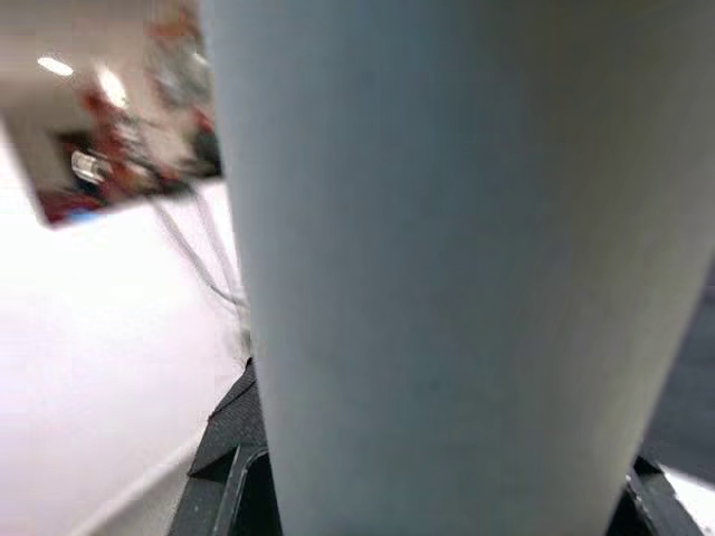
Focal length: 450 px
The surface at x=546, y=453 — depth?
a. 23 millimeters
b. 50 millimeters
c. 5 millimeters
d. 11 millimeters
b
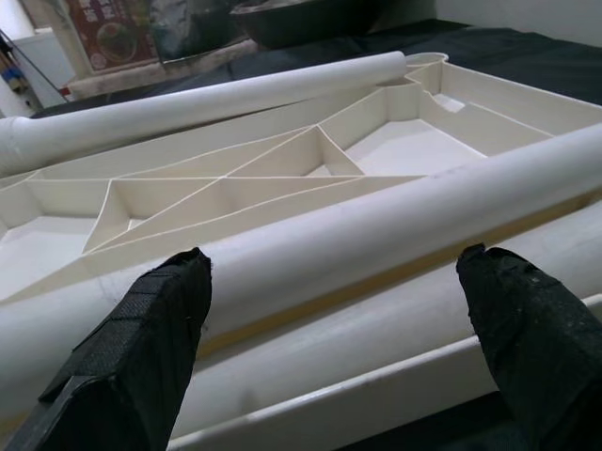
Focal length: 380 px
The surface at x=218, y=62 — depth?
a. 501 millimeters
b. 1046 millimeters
b
